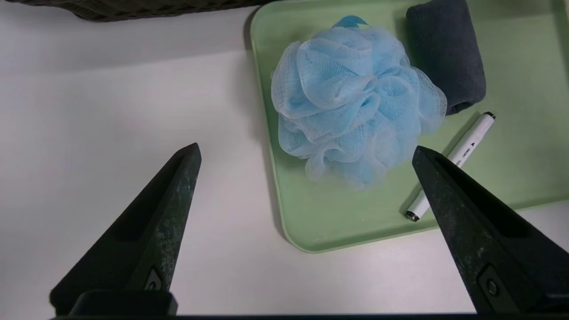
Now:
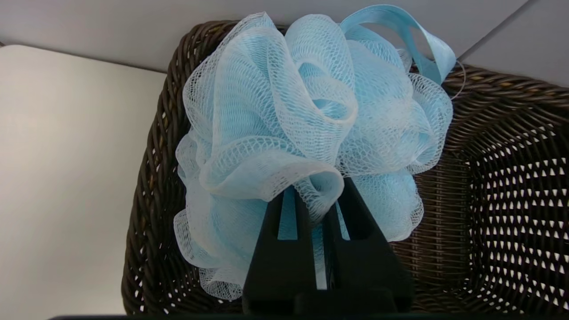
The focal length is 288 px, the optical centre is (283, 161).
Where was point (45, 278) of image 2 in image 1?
out of view
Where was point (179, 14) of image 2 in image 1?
out of view
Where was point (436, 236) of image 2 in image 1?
out of view
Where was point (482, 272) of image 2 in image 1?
out of view
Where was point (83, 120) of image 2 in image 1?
out of view
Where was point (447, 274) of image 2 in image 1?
out of view
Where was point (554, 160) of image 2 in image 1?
out of view
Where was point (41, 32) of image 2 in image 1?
out of view
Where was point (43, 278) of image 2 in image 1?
out of view
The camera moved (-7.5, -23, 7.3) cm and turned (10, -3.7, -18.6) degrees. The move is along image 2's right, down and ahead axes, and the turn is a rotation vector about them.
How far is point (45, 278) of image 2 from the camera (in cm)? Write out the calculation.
In image 1: out of view, so can't triangulate
Depth ≈ 24.6 cm
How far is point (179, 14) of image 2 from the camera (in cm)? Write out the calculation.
In image 1: out of view, so can't triangulate
Depth ≈ 19.9 cm
